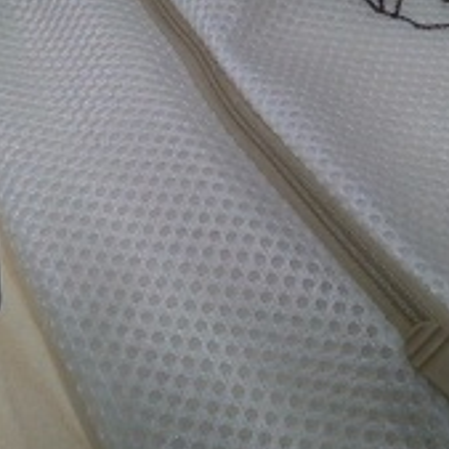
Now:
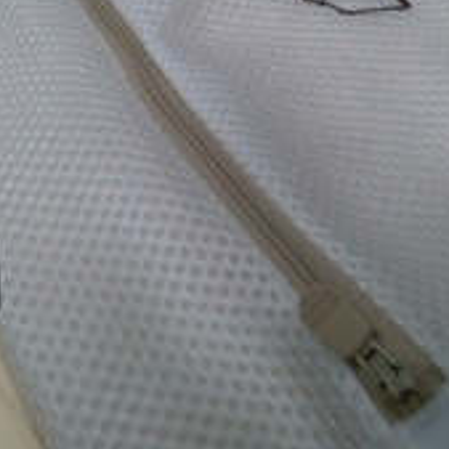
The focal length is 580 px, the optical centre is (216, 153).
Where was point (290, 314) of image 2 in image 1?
[391, 353]
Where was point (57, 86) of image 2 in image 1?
[120, 92]
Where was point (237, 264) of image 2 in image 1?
[329, 294]
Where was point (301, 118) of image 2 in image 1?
[384, 136]
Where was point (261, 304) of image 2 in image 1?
[357, 339]
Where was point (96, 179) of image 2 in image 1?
[168, 193]
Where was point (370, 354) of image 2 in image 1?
out of view
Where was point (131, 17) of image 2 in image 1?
[196, 22]
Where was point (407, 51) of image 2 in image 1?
out of view
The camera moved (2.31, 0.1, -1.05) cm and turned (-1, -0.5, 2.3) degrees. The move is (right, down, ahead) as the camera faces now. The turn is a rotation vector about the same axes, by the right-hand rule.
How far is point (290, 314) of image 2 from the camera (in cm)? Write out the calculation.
Same point in image 1: (391, 353)
Lens distortion: small
With the camera's turn undone = (391, 353) rotated by (1, 0.5, -2.3) degrees = (403, 335)
Parallax in x = 403 − 290 = 113 px
Pixels from centre = 403 − 216 = 187 px
Depth = (focal length × move right − pixels from centre × move ahead) ÷ parallax = (580 × 2.31 − 187 × (-1.05)) ÷ 113 = (1339.8 − (-196.35)) ÷ 113 = 1536.15 ÷ 113 = 13.6 cm
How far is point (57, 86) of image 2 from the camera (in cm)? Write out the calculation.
Same point in image 1: (120, 92)
Lens distortion: small
With the camera's turn undone = (120, 92) rotated by (1, 0.5, -2.3) degrees = (122, 86)
Parallax in x = 122 − 57 = 65 px
Pixels from centre = 122 − 216 = -94 px
Depth = (focal length × move right − pixels from centre × move ahead) ÷ parallax = (580 × 2.31 − (-94) × (-1.05)) ÷ 65 = (1339.8 − 98.7) ÷ 65 = 1241.1 ÷ 65 = 19.1 cm
